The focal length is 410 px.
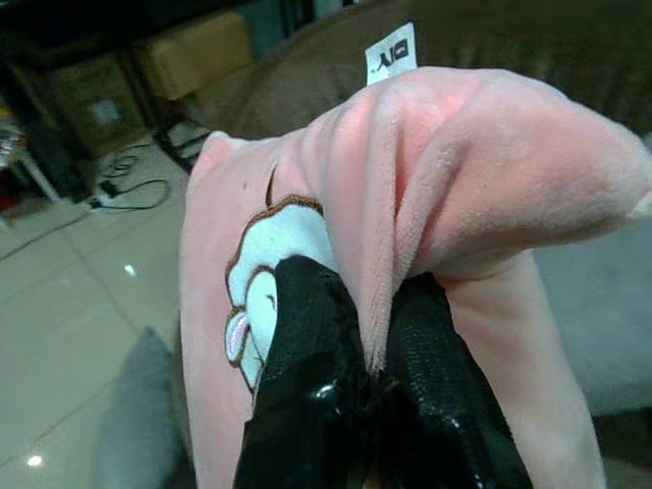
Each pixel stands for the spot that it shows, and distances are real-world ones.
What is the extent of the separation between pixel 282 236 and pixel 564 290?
0.307 meters

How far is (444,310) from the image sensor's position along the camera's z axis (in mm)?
71

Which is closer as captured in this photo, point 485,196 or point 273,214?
point 485,196

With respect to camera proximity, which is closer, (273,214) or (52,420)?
(273,214)

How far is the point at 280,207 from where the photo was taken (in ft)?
0.408

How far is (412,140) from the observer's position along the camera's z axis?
72mm

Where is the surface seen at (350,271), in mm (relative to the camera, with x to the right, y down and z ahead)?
(4, 5, 72)

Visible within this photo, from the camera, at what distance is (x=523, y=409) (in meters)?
0.110

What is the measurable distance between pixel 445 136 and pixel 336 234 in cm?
2.6

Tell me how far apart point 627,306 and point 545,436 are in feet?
0.789

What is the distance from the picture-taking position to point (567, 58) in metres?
0.506

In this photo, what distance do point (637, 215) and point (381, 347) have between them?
47 mm

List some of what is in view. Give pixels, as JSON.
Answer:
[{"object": "white tag", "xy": [389, 53]}]

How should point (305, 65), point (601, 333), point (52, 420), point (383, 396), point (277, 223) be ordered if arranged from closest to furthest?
point (383, 396)
point (277, 223)
point (601, 333)
point (305, 65)
point (52, 420)

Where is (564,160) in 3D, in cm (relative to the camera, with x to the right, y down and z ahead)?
(3.8, -1.3, 6.6)

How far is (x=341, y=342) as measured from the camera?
62mm

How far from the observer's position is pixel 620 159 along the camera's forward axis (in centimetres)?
6.6

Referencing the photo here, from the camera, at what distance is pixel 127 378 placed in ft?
2.023
